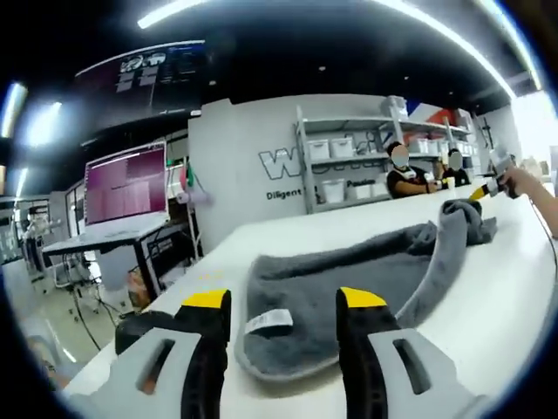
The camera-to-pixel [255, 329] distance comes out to 0.17 m.
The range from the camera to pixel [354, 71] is 2.21 m.
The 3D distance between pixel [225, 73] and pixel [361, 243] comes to 2.66 m.
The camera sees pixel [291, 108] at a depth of 2.79 m.
